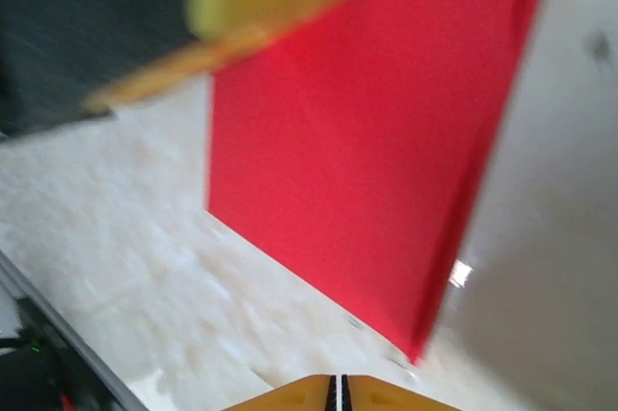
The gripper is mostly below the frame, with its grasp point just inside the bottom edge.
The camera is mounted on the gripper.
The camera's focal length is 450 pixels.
gripper aim correction toward the paper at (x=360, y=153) = Right 0.01 meters, up 0.04 meters
viewer distance to the paper = 0.11 meters
